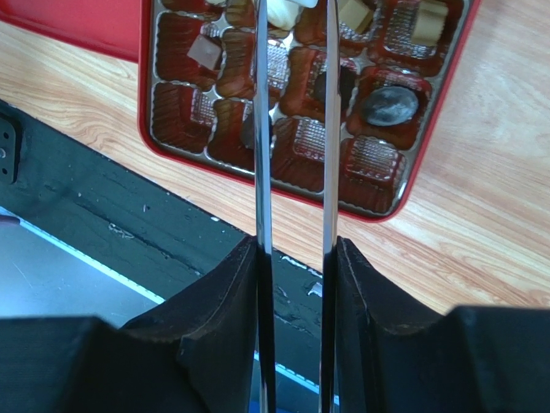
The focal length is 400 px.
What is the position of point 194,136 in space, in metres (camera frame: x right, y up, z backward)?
(-0.056, 0.049, -0.280)

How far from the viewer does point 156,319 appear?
0.08 meters

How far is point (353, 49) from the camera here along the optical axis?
0.760 ft

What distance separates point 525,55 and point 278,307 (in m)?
0.28

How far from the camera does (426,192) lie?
11.18 inches

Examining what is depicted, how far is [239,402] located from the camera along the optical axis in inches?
3.43

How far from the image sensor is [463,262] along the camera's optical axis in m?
0.30

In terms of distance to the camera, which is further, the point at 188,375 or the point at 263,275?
the point at 263,275

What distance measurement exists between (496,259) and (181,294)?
270 mm

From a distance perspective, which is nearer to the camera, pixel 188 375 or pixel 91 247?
pixel 188 375

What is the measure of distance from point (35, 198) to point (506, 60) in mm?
434

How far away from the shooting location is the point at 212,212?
0.35m

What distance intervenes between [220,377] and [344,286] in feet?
0.13

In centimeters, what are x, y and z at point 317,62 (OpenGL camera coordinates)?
(2.6, 8.8, -23.8)

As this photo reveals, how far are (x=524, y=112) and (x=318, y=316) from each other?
232 millimetres

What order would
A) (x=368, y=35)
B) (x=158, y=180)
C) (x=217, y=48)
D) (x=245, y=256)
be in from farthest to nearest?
(x=158, y=180), (x=217, y=48), (x=368, y=35), (x=245, y=256)

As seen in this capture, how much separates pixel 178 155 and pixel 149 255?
0.504 feet

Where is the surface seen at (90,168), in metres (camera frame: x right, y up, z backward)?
(-0.172, 0.036, -0.377)

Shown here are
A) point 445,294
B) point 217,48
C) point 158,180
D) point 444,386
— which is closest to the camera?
point 444,386

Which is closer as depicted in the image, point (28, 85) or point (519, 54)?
point (519, 54)

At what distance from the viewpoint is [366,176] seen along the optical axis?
0.26m

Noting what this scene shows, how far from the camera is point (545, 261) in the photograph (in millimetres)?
276

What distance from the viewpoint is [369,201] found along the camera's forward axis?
0.25 meters
